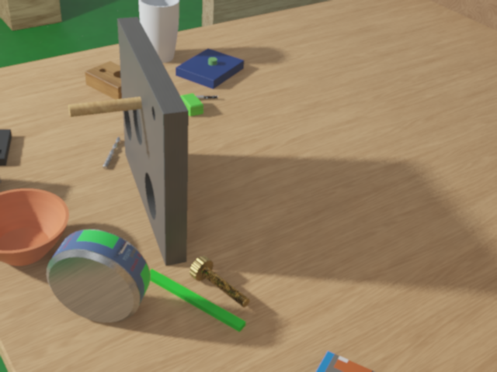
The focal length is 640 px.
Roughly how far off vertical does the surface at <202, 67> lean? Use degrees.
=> 90 deg
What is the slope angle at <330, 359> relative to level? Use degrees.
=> 9 deg
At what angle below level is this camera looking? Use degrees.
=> 37 deg
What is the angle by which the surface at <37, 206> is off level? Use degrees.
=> 60 deg
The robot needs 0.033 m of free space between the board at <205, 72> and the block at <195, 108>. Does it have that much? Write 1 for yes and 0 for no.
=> 1
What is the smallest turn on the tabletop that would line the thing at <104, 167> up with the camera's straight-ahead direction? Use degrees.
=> 3 deg
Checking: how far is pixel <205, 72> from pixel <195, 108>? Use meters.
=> 0.102 m
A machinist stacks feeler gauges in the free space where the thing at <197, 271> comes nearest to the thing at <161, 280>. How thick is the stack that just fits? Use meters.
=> 0.010 m
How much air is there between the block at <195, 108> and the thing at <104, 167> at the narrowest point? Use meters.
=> 0.106 m
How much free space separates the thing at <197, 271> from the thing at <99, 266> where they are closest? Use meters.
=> 0.052 m
